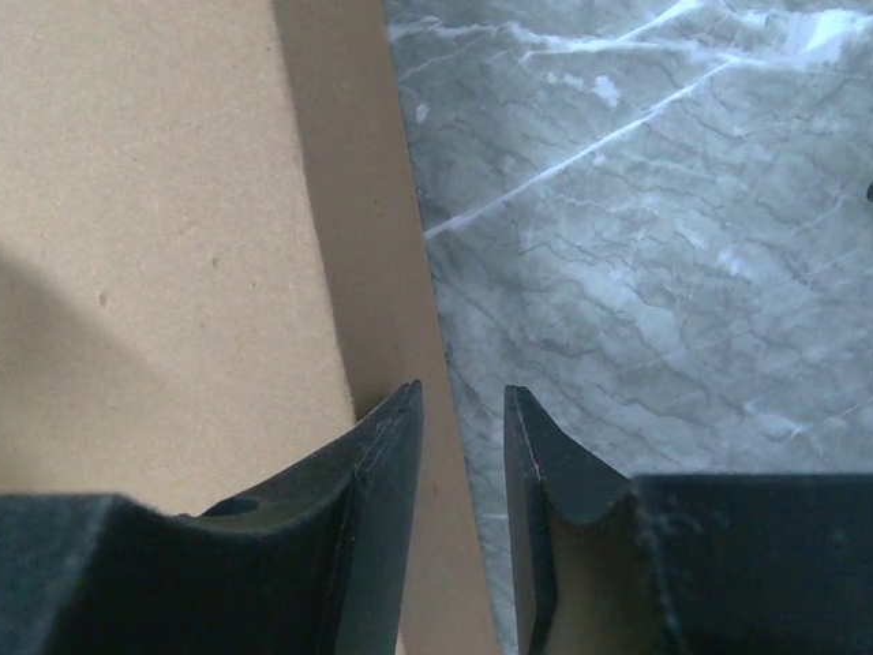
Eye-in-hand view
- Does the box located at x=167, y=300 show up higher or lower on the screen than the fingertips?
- Higher
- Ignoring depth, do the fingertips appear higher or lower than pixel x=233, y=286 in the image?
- Lower
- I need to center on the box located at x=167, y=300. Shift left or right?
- Left
